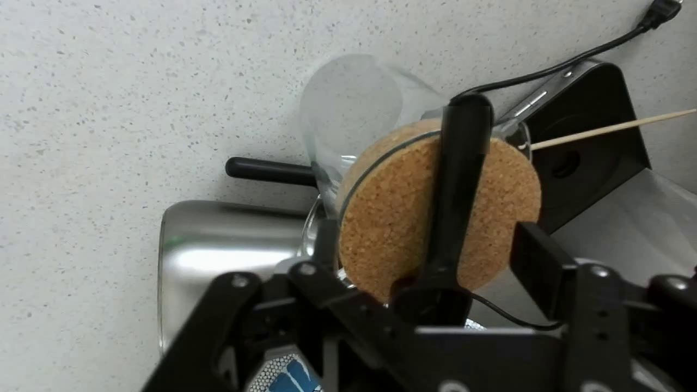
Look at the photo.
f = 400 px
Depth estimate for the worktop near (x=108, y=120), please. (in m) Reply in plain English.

From the look of it, the worktop near (x=108, y=120) is 0.349 m from the camera.

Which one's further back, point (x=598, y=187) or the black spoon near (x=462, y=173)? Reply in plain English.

Of point (x=598, y=187) and the black spoon near (x=462, y=173), the camera is farther from point (x=598, y=187).

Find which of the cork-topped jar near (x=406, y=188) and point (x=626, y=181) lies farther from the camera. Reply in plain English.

As for the cork-topped jar near (x=406, y=188) and point (x=626, y=181), the farther away is point (x=626, y=181).

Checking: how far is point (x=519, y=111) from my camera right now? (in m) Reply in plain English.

The z-distance from the camera to point (x=519, y=111) is 0.419 m.

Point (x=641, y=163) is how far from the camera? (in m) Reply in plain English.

The distance from the camera to point (x=641, y=163) comes out to 0.480 m.

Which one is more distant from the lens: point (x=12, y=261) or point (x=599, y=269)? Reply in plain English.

Given point (x=12, y=261) and point (x=599, y=269), the farther one from the lens is point (x=12, y=261).

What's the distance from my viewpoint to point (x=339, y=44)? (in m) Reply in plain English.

The depth of point (x=339, y=44) is 0.361 m.

